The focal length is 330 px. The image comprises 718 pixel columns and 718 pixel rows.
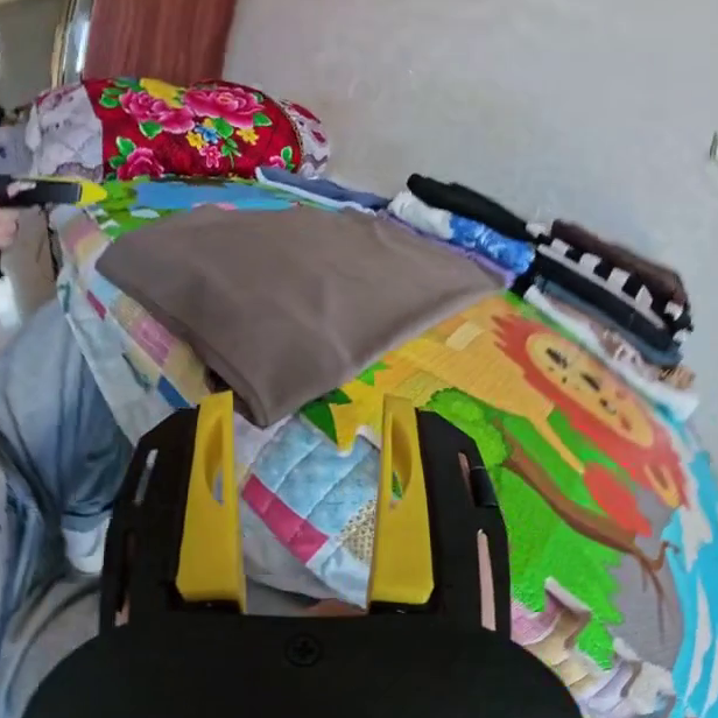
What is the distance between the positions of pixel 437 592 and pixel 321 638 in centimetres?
2.7

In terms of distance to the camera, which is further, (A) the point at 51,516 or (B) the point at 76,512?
(B) the point at 76,512

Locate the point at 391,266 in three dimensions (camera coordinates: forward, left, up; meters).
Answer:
(0.559, -0.057, 0.159)

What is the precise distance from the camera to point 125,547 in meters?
0.053

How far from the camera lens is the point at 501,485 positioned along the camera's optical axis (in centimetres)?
24.1

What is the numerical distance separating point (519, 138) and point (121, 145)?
3.971 ft

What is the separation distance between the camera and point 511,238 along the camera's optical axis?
756mm

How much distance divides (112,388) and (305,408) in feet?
1.133

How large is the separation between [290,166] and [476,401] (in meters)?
1.177

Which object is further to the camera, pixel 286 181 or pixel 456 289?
pixel 286 181

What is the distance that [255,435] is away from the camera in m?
0.251

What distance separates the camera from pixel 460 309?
0.527m

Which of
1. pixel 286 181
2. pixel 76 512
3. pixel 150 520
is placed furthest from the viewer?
pixel 286 181

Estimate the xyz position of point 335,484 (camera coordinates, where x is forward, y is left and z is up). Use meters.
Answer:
(0.230, 0.016, -0.092)

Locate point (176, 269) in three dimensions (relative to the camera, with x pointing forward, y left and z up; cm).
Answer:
(36.6, 22.5, 11.9)

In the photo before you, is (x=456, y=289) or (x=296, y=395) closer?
(x=296, y=395)

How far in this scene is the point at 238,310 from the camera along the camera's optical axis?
0.325 metres

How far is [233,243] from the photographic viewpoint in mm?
447

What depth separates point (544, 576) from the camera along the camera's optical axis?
18.6 centimetres

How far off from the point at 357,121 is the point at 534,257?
96.1cm

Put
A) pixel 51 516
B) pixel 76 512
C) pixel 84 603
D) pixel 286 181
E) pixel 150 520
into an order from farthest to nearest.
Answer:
1. pixel 286 181
2. pixel 76 512
3. pixel 51 516
4. pixel 84 603
5. pixel 150 520

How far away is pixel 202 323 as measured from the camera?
31.1 centimetres

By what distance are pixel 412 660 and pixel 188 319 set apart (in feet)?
1.149
